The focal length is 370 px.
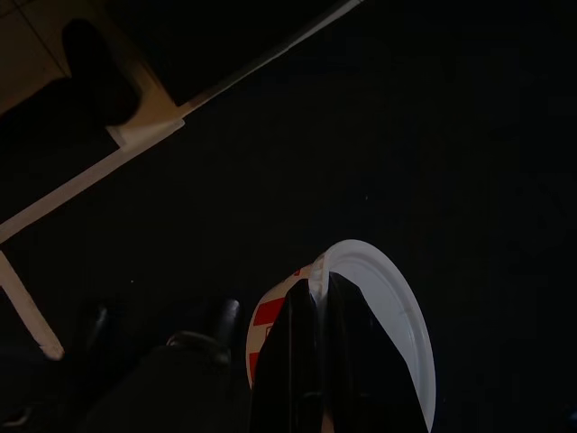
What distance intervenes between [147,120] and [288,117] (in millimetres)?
219

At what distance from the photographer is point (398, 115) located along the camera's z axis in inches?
21.60

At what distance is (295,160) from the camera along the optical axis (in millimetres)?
546

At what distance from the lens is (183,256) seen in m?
0.540

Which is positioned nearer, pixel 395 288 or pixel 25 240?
pixel 395 288

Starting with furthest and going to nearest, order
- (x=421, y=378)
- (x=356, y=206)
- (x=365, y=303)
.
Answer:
(x=356, y=206) > (x=421, y=378) > (x=365, y=303)

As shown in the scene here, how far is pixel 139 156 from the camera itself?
55.9 cm

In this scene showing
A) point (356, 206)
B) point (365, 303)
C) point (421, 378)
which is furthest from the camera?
point (356, 206)

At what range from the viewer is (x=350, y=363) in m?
0.072

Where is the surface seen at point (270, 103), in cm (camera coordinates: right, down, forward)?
(-2.6, -16.6, 55.9)

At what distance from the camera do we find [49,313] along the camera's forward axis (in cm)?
52.5

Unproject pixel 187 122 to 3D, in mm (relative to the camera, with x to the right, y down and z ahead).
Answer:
(-153, -138, 563)

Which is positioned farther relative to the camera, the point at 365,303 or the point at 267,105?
the point at 267,105

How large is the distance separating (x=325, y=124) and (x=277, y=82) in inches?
3.94

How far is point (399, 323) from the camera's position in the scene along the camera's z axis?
0.155 m

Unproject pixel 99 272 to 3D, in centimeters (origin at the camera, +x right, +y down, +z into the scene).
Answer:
(-27.5, 8.9, 53.6)

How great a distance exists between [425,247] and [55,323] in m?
0.538

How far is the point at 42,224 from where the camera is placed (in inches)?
21.51

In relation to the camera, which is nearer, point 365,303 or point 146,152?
point 365,303

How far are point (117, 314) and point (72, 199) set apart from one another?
186mm

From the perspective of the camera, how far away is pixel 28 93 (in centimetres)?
57.6

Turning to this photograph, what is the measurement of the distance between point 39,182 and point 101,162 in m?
0.098

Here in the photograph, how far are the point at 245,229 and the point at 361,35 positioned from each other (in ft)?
1.150
